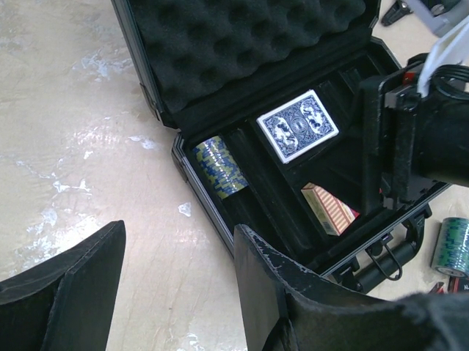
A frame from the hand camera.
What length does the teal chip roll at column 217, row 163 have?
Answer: Approx. 6.6 cm.
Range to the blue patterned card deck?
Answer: Approx. 39.6 cm.
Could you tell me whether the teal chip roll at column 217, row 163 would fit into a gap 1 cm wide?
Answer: No.
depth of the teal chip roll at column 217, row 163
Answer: Approx. 35.0 cm.
